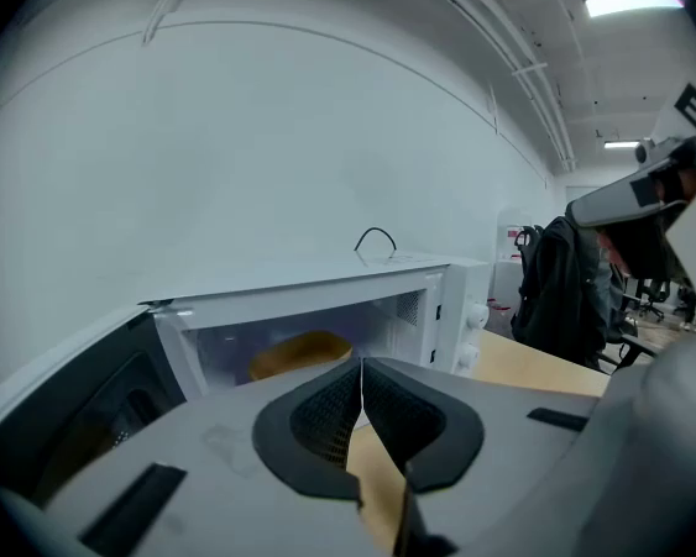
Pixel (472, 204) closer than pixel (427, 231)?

No.

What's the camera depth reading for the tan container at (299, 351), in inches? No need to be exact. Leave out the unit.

13

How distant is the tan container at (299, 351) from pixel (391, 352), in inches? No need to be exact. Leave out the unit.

7

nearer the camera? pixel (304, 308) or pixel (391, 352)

pixel (304, 308)

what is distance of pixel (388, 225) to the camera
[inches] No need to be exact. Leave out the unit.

33

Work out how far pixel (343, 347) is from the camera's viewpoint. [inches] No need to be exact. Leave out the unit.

13

